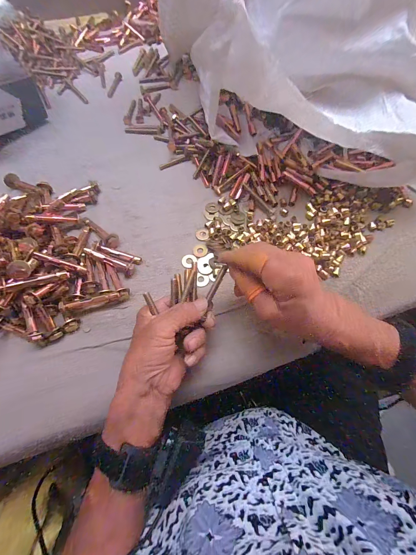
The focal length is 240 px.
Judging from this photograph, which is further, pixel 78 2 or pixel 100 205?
pixel 78 2

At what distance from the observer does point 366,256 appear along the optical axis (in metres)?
0.333

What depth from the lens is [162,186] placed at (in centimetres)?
38.5

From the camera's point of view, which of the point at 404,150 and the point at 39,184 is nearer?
the point at 404,150

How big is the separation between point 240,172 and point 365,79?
186 millimetres

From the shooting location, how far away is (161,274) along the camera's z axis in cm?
31.9

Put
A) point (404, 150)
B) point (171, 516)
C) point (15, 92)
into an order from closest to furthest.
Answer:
point (171, 516), point (404, 150), point (15, 92)

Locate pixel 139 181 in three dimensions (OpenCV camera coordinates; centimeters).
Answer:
(-11.0, -15.3, 38.8)

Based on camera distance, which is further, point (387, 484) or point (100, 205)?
point (100, 205)

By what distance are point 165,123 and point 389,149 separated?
34.3 cm

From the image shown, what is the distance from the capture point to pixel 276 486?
8.93 inches

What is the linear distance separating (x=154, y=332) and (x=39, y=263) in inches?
6.65

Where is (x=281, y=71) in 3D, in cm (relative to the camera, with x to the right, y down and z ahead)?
(9.9, -27.4, 32.3)

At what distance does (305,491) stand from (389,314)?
9.00 inches

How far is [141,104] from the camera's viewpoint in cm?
44.6

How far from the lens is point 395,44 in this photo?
275mm

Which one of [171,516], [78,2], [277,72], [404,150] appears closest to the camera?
[171,516]

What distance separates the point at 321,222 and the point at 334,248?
1.69 inches

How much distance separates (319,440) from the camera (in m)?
0.319

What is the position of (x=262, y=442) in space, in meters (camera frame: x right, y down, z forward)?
(0.065, 0.199, 0.291)

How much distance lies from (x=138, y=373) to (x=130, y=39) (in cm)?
67.0

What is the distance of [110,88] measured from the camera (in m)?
0.465

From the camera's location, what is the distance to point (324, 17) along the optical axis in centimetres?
28.0
